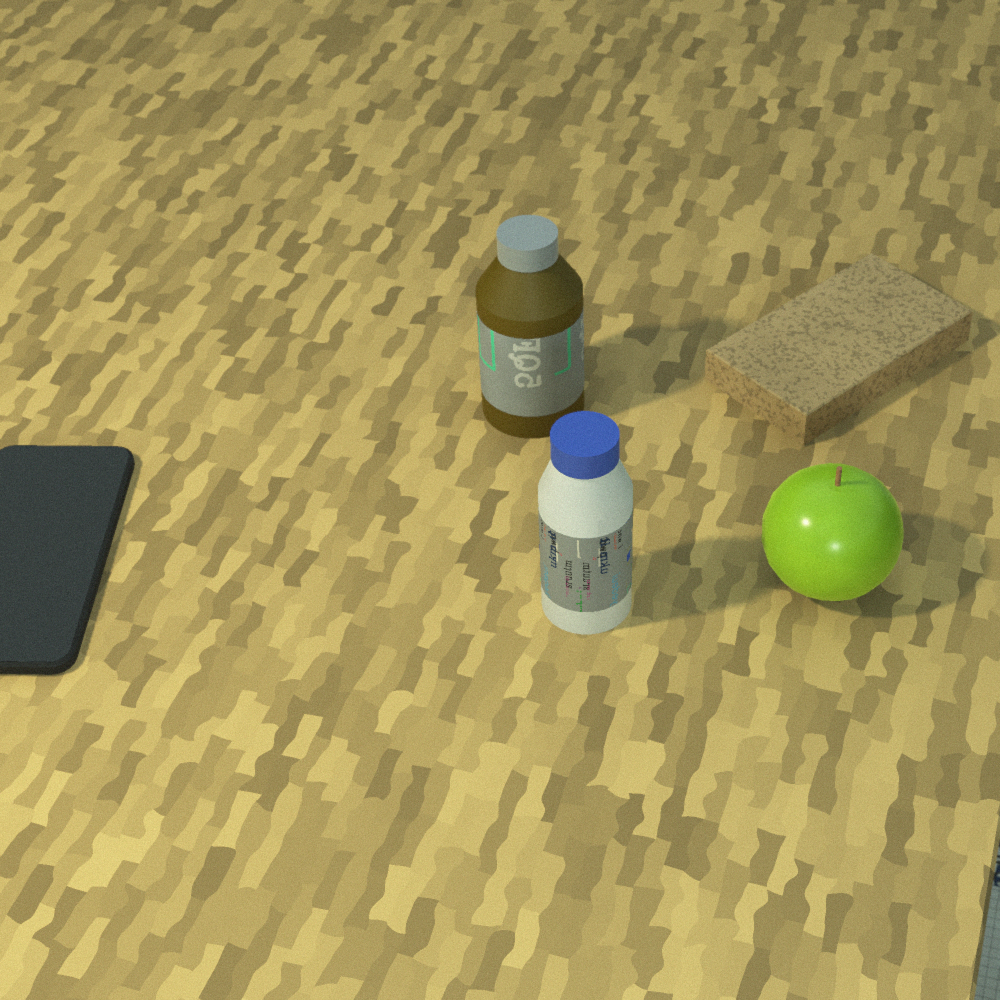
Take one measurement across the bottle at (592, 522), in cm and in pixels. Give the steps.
True span ~ 4.1 cm
Endpoints: (539, 522), (632, 522)
Apparent span = 632 - 539 = 93 px
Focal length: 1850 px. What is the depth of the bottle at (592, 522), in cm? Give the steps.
Depth = focal length * true span / apparent span = 1850 * 4.1 / 93 = 81.6 cm
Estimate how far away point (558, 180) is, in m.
1.127
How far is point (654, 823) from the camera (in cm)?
77.4
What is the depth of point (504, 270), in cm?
90.3
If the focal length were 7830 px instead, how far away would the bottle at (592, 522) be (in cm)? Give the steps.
Depth = focal length * true span / apparent span = 7830 * 4.1 / 93 = 345.2 cm
